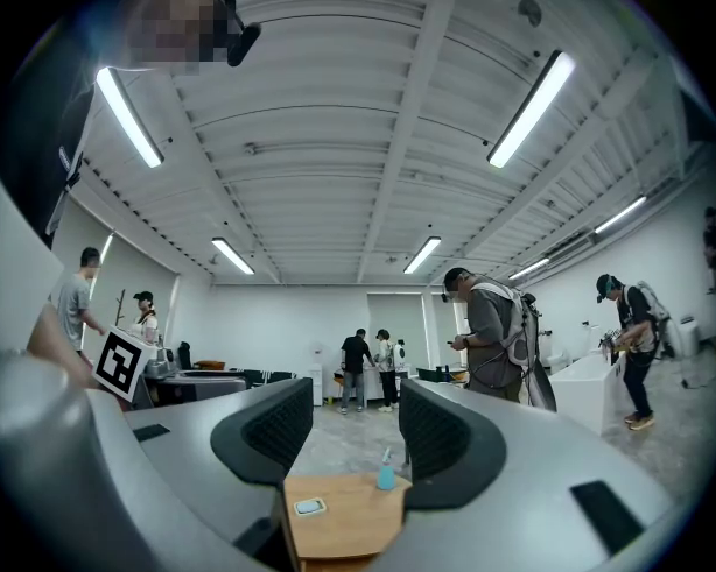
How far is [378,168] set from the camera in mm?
1650

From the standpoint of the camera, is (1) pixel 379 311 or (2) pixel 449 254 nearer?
(2) pixel 449 254

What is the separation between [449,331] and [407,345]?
1276 mm

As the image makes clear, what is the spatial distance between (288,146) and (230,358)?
4101mm

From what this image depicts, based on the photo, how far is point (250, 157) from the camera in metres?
1.373

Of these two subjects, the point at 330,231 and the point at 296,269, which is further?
the point at 296,269

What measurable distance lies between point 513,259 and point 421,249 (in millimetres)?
2885

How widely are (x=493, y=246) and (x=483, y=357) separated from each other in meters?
3.145

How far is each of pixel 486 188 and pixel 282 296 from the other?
167.39 inches

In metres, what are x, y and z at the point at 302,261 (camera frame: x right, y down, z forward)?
(-1.127, -0.503, 3.480)

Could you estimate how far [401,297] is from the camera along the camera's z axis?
448.3 centimetres

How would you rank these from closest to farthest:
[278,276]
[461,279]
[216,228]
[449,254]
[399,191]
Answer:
[461,279] → [399,191] → [216,228] → [449,254] → [278,276]

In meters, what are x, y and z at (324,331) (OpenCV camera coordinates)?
(-0.726, 0.993, 3.728)

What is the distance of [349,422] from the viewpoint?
2.248 metres

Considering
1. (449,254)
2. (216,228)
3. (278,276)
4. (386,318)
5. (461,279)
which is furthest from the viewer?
(386,318)

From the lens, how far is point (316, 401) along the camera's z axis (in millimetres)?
2997

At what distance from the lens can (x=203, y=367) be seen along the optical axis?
2.791m

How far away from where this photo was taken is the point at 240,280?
3.819m

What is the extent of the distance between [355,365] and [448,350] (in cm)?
267.3

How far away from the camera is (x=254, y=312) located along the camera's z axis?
3.671 m

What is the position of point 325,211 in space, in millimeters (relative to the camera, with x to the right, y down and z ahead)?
(-424, -995, 2229)

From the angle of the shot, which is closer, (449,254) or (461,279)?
(461,279)

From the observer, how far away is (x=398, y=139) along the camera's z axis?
1219 millimetres
